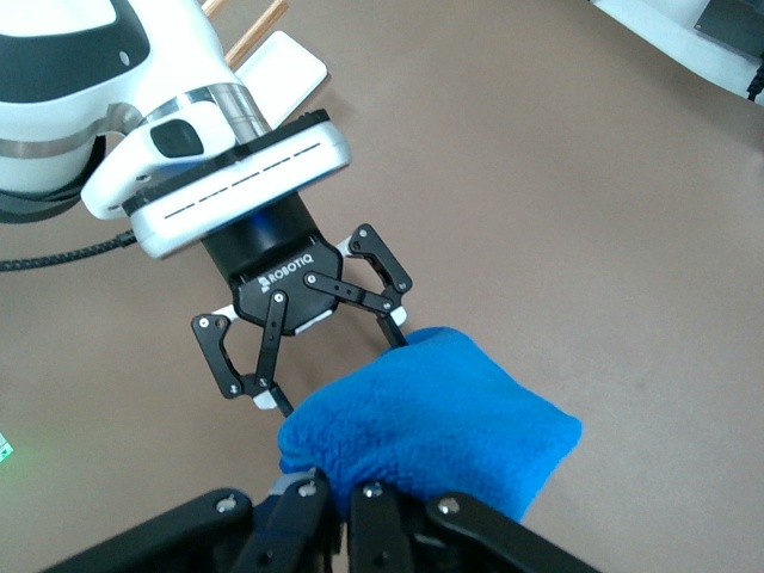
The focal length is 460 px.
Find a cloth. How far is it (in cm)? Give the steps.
Position in the image: (431, 420)
Edges: (341, 378), (522, 513)
Span in the image = sqrt((522 - 341)**2 + (513 - 378)**2) = 226 px
Actual span ~ 7.0 cm
Distance = focal length * actual span / span in the image = 460 * 7.0 / 226 = 14.2 cm
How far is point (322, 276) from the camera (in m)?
0.290
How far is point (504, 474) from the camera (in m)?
0.130
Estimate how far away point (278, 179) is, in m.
0.235
